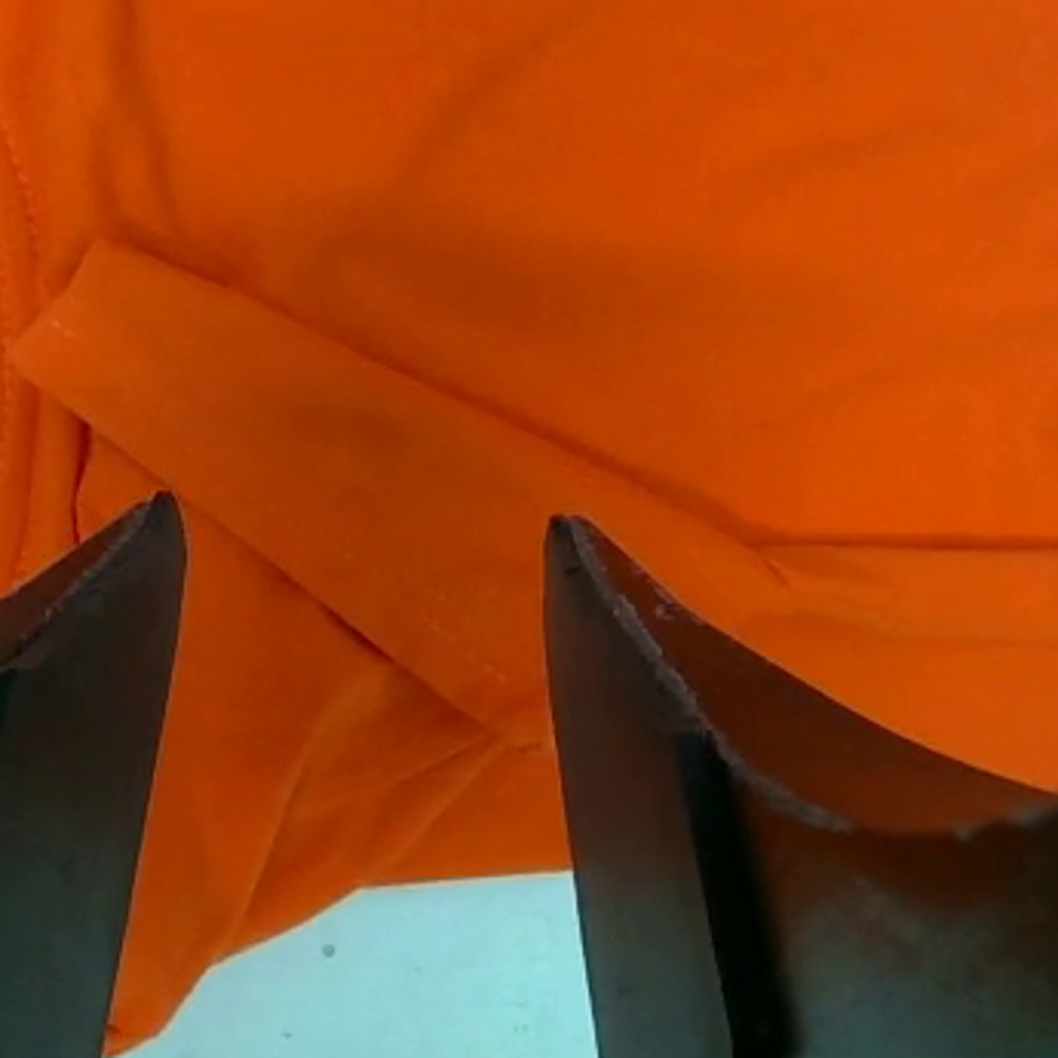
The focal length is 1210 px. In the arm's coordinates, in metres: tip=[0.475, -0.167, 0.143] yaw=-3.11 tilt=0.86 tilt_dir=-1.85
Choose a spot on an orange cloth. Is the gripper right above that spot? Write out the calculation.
Orange cloth: at (777, 111)
Where the gripper would land: (201, 435)
Gap right in the picture ≈ 0.142 m
Gap up in the picture ≈ 0.078 m
Picture right, in the arm's axes = (cos(yaw), sin(yaw)) = (cos(-3.11), sin(-3.11)) = (-1.000, -0.032)
Picture up, in the arm's axes = (-sin(yaw), cos(yaw)) = (0.032, -1.000)
Move = gap right × picture right + gap up × picture up = 0.142 × (-1.000, -0.032) + 0.078 × (0.032, -1.000) = (-0.140, -0.083) m
New position = tip + move = (0.475, -0.167) + (-0.140, -0.083) = (0.335, -0.250) m
Length of the move = √((-0.140)² + (-0.083)²) = 0.163 m
Lined up (within 0.02 m)? 0.163 ≥ 0.02, so no
